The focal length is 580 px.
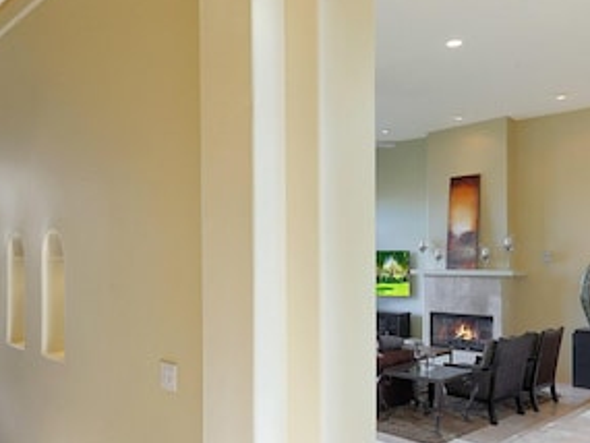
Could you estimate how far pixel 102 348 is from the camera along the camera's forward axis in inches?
121

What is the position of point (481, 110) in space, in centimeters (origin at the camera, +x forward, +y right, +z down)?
(816, 249, -146)

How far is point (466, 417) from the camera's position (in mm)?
6412

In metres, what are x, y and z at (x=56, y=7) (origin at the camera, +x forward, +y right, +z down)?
(3.59, -1.46, -1.30)

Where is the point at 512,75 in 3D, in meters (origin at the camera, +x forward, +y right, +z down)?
(6.53, 2.31, -1.54)

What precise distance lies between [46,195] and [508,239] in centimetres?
665

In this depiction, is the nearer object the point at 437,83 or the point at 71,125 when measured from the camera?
the point at 71,125

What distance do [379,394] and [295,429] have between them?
4874 mm

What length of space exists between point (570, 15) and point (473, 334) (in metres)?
5.18

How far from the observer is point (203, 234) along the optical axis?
2.15m

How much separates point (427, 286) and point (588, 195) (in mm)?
2631

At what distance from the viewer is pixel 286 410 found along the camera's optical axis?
197cm

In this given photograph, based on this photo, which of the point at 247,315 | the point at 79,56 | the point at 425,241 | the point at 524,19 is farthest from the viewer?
the point at 425,241

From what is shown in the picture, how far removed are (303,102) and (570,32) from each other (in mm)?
4196

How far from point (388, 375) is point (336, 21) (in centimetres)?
494

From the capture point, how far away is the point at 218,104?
2.09 meters

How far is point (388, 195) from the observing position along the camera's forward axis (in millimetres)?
10504

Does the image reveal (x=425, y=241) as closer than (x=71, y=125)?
No

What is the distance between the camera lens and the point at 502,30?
5.17 m

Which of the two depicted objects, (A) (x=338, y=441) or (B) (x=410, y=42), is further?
(B) (x=410, y=42)

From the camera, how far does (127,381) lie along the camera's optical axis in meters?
2.87

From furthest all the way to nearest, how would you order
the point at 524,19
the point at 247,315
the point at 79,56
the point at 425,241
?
the point at 425,241, the point at 524,19, the point at 79,56, the point at 247,315

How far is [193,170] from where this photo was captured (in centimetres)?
247
